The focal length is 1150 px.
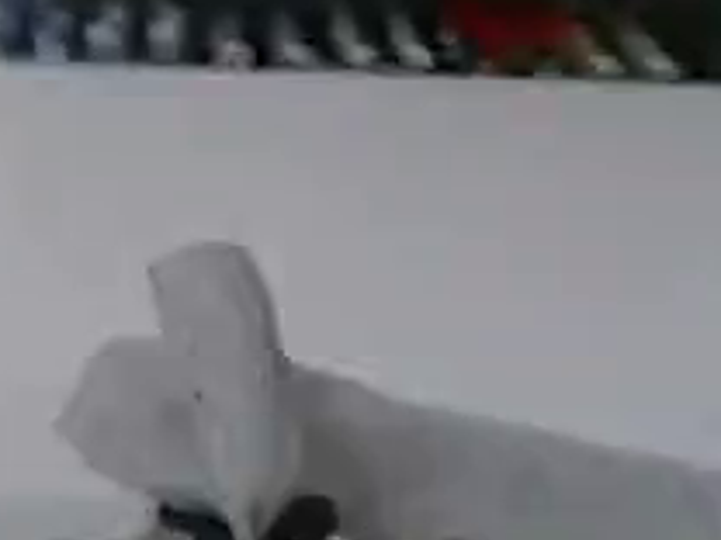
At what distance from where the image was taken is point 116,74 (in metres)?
0.549

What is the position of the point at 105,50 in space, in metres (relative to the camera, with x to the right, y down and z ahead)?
(-0.291, -0.251, 1.266)

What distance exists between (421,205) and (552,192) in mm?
59

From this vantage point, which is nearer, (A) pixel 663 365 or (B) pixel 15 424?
(B) pixel 15 424

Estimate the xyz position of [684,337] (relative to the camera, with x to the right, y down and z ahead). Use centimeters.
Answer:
(9.7, 2.0, 37.3)

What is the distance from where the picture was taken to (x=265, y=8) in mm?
1504

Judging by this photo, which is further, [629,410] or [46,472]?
[629,410]

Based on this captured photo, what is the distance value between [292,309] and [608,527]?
0.407ft

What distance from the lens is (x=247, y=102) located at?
529 millimetres

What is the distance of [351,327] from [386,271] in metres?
0.041

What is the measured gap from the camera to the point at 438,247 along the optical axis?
413 mm

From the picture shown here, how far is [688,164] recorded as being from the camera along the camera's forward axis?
508 millimetres

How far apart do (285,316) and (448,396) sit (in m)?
0.061

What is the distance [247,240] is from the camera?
0.404 metres

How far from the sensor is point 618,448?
313 mm

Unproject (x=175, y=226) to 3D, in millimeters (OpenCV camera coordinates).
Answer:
(-68, -16, 407)

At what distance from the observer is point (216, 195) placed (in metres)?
0.435

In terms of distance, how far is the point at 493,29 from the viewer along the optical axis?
1.365 meters

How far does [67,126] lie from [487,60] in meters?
0.934
